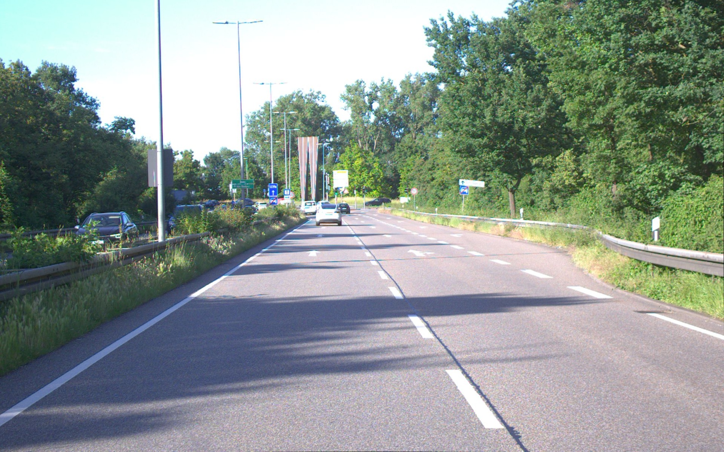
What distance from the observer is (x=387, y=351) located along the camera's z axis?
43.0 ft

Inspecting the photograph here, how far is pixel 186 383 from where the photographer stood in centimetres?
1087

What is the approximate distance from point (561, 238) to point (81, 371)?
35.7 metres

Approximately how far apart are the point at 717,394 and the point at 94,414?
488 cm

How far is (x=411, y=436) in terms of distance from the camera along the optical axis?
8431 millimetres

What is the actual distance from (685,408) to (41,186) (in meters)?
71.0

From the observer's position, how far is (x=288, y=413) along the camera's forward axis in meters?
9.38

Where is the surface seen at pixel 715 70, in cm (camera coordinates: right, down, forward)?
(932, -395, 3389)

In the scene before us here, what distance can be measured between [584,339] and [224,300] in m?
7.45

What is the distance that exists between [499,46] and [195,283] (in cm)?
4420

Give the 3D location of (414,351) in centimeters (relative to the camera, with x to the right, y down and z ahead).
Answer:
(56, 132, 1312)

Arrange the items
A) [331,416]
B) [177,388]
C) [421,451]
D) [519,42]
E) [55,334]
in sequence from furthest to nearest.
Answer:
[519,42]
[55,334]
[177,388]
[331,416]
[421,451]

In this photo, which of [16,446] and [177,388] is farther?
[177,388]

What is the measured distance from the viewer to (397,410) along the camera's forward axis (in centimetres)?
946

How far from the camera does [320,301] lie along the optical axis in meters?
20.1

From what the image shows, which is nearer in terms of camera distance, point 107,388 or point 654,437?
point 654,437

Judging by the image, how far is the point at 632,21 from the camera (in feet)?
118

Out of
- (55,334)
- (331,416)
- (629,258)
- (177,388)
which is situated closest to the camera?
(331,416)

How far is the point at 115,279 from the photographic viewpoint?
19735mm

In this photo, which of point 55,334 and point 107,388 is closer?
point 107,388

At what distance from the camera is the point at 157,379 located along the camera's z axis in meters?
11.1

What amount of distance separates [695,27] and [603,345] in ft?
72.5

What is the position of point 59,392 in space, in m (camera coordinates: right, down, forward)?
(-2.41, 1.37, 10.39)
